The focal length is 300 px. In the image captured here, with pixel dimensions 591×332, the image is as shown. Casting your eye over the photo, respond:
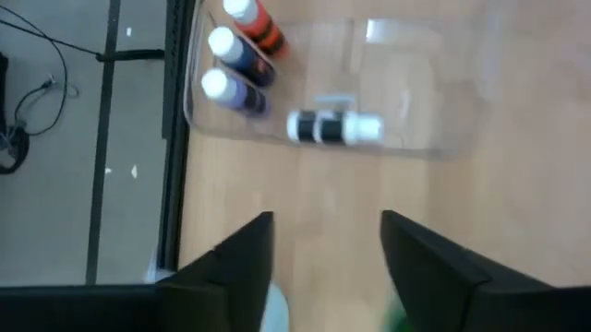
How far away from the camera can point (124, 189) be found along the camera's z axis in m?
1.385

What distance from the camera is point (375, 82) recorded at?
0.336 m

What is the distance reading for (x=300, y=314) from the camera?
0.348 m

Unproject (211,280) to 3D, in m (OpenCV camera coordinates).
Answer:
(-0.017, 0.022, 0.059)

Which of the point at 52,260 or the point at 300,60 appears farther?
the point at 52,260

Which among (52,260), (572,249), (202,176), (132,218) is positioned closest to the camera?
(572,249)

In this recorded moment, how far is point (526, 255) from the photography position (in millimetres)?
288

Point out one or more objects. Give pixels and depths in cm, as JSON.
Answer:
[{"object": "tub", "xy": [416, 83], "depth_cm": 32.4}]

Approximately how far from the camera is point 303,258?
1.153 ft

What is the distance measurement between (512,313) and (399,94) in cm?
30.9

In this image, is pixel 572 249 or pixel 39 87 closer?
pixel 572 249

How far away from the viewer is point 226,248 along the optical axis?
7.5 centimetres

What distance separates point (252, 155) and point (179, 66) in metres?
0.161

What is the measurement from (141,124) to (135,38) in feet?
1.383

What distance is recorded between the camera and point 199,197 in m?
0.393

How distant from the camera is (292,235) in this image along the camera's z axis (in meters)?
0.357

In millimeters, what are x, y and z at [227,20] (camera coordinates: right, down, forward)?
(-93, -196, 393)

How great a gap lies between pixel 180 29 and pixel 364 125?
0.934 feet
